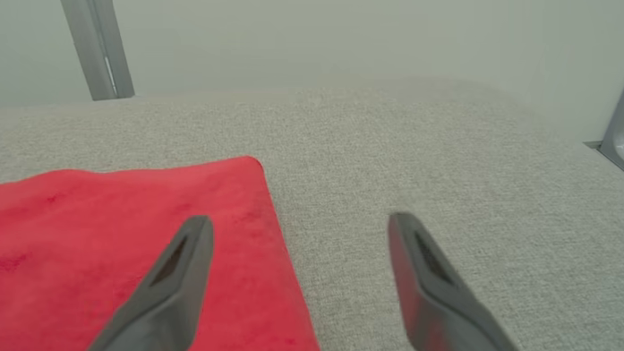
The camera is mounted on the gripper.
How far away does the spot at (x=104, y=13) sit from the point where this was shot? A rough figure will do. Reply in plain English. Along the camera's viewing axis, the spot at (x=104, y=13) is 69 centimeters out.
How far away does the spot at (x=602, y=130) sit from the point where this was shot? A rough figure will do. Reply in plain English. Along the camera's viewing axis, the spot at (x=602, y=130) is 95 centimeters out.
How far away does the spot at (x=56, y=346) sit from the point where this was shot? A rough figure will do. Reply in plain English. Along the camera's viewing axis, the spot at (x=56, y=346) is 15 centimeters out.
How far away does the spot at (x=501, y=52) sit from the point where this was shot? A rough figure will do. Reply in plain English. Along the camera's viewing axis, the spot at (x=501, y=52) is 83 centimeters out.
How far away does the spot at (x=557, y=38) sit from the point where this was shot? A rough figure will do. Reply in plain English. Along the camera's viewing axis, the spot at (x=557, y=38) is 83 centimeters out.
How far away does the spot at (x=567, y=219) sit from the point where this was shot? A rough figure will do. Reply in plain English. Along the camera's viewing axis, the spot at (x=567, y=219) is 29 centimeters out.
